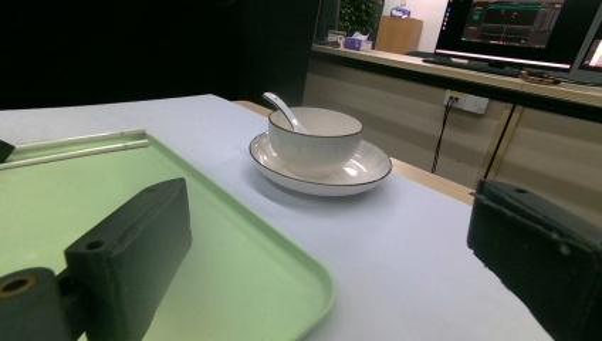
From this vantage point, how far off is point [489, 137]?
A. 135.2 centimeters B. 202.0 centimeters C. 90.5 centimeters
A.

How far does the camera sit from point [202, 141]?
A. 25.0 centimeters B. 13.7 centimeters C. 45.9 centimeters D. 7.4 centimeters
C.

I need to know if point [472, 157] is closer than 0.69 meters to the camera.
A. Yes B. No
B.

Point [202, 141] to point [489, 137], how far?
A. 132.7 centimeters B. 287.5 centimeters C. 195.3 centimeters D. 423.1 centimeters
A.

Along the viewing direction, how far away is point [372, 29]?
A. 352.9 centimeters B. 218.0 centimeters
A.

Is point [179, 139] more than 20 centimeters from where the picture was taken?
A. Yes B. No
A.

